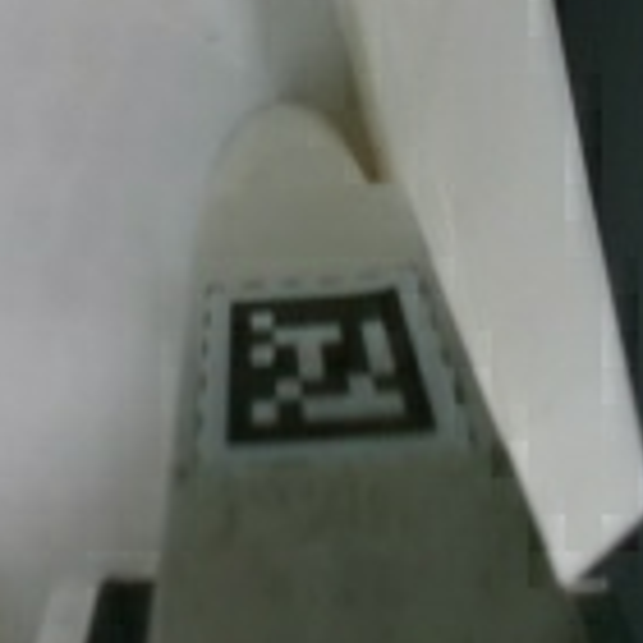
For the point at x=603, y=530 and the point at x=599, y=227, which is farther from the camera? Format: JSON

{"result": "point at x=599, y=227"}

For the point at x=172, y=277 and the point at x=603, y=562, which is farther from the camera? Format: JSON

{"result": "point at x=603, y=562"}

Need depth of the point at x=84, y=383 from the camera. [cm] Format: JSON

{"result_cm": 13.6}

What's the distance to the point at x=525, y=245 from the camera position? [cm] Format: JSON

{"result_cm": 11.7}

